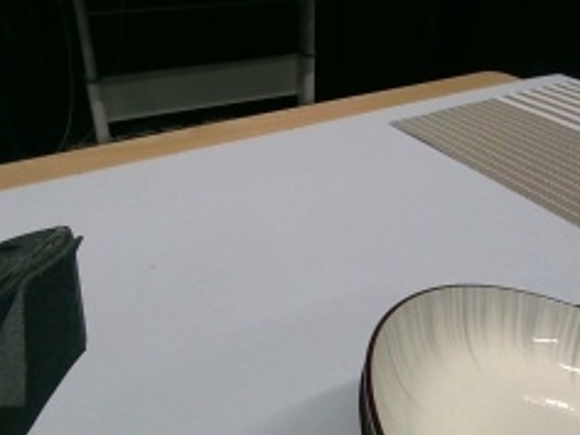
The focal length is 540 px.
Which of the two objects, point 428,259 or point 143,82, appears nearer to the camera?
point 428,259

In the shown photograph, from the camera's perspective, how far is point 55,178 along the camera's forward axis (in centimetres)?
45.3

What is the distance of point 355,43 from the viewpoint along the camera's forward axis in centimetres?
206.9

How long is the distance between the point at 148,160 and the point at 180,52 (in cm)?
140.9

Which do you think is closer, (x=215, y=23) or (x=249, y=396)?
(x=249, y=396)

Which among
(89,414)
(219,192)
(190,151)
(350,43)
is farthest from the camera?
(350,43)

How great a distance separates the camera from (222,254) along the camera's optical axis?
1.148ft

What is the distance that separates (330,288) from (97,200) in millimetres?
202

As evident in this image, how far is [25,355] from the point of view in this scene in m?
0.07

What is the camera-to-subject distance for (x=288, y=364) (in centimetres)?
26.9

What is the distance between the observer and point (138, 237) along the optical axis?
1.203 ft

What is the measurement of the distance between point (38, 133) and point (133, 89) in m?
0.34

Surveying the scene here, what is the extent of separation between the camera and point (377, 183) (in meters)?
0.43

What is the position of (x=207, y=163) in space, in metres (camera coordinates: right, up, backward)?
(-0.072, 0.047, -0.466)

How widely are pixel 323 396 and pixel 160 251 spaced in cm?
15.4

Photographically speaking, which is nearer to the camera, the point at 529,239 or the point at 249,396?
the point at 249,396

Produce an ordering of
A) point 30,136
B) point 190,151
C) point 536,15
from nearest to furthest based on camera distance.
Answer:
point 190,151
point 536,15
point 30,136

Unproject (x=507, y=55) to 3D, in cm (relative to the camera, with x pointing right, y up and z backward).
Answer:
(50.9, 37.9, -124.7)

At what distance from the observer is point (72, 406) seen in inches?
9.69

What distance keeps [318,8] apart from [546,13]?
97.2 cm

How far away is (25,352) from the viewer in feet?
0.23

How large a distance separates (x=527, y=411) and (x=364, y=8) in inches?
78.51

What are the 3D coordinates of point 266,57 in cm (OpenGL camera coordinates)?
(-8.2, 55.6, -186.5)
